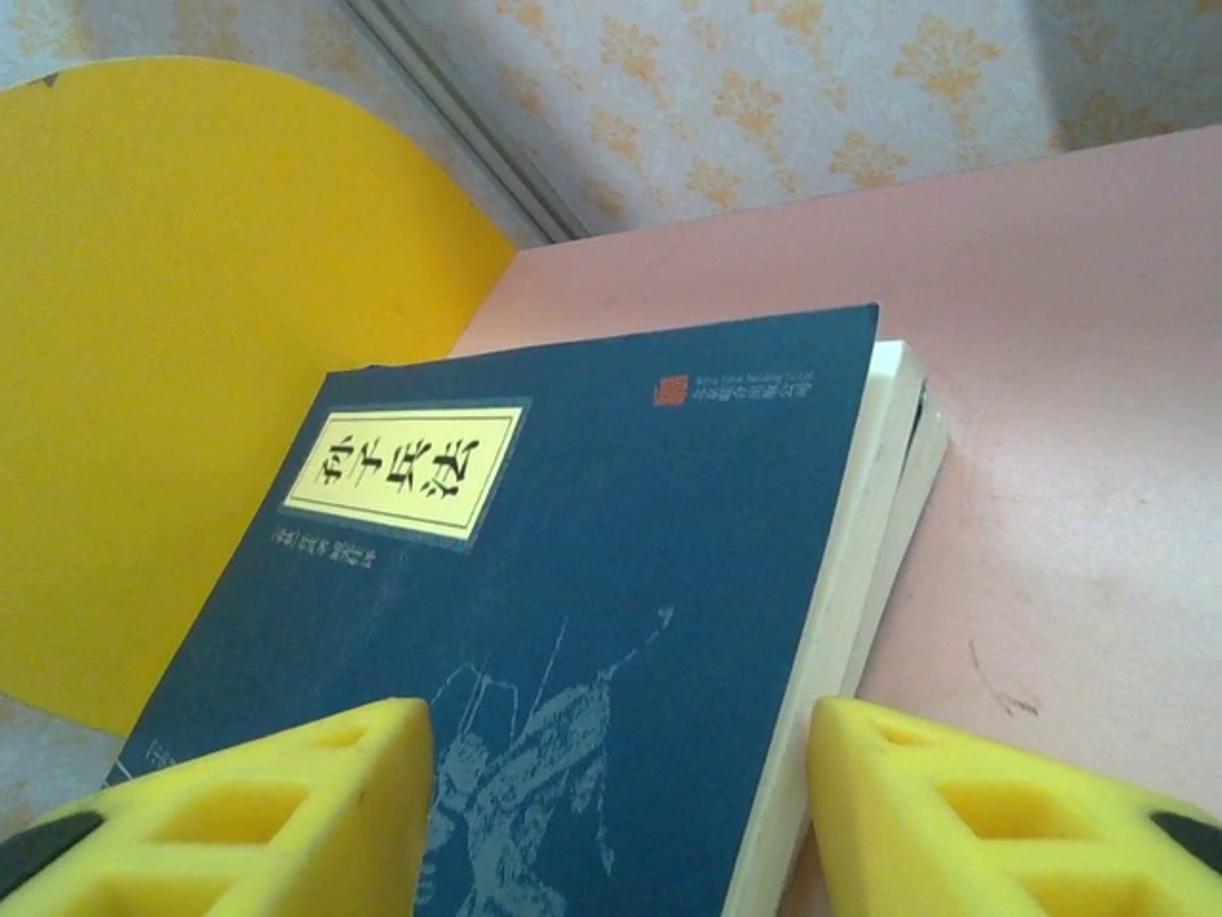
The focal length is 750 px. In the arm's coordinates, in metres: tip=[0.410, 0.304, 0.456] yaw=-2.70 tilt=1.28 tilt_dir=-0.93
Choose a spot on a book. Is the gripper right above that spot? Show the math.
Book: pixel (617, 549)
Spot straight below the gripper: (666, 760)
Error right in the image: about -0.005 m
Error up in the image: about 0.034 m
Image right, in the arm's axes = (cos(yaw), sin(yaw)) = (cos(-2.70), sin(-2.70)) = (-0.904, -0.427)
Image up, in the arm's axes = (-sin(yaw), cos(yaw)) = (0.427, -0.904)
Move = error right * image right + error up * image up = -0.005 * (-0.904, -0.427) + 0.034 * (0.427, -0.904) = (0.019, -0.029) m
Target = tip + move = (0.410, 0.304) + (0.019, -0.029) = (0.429, 0.275) m
Length of the move = sqrt(0.019^2 + (-0.029)^2) = 0.035 m
Lined up (within 0.02 m)? 0.035 >= 0.02, so no
